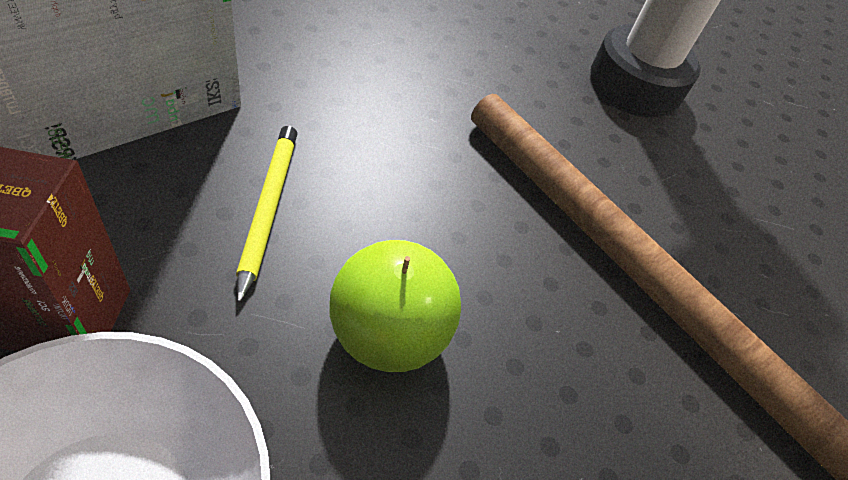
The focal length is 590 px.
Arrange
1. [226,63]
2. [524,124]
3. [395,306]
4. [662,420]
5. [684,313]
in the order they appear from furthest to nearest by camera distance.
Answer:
1. [524,124]
2. [226,63]
3. [684,313]
4. [662,420]
5. [395,306]

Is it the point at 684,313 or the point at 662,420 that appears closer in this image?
the point at 662,420

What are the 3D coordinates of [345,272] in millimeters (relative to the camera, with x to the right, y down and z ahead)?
(-36, 15, 270)

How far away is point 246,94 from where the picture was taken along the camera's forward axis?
0.398m

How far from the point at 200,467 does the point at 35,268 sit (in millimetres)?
102

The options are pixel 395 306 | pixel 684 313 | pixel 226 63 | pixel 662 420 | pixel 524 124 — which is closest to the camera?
pixel 395 306

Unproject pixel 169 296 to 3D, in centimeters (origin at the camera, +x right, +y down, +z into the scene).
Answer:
(-12.9, 2.9, 29.9)

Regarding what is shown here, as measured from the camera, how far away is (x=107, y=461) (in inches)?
9.65

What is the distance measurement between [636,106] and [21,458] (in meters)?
0.431

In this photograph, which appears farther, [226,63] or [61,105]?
[226,63]

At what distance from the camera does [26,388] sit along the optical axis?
238mm

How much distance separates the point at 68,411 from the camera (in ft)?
0.809

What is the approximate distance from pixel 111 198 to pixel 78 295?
0.101m

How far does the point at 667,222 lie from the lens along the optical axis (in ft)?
1.287

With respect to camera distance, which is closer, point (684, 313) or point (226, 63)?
point (684, 313)

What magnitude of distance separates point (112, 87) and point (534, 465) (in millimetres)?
295

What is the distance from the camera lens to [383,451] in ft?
0.888

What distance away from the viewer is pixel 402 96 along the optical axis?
424 millimetres

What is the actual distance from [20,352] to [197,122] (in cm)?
18.5

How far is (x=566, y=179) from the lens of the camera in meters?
0.366

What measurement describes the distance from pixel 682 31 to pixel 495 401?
0.970 feet

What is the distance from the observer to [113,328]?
0.932 ft

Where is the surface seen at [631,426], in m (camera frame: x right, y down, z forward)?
(0.105, 0.094, 0.299)
